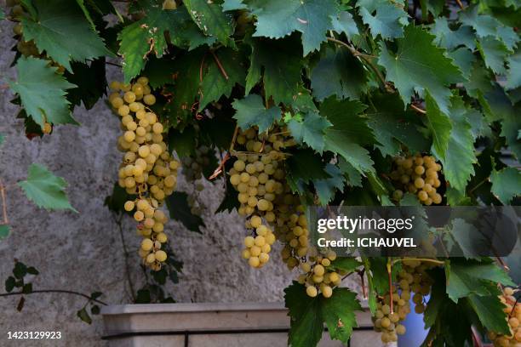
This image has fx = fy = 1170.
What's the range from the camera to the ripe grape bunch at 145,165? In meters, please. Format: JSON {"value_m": 1.54}
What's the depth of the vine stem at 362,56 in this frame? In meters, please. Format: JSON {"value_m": 1.62}
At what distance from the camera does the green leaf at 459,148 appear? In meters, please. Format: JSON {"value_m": 1.67}
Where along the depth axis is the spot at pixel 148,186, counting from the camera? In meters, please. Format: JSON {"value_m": 1.59}
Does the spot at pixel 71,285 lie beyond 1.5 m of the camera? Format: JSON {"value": true}
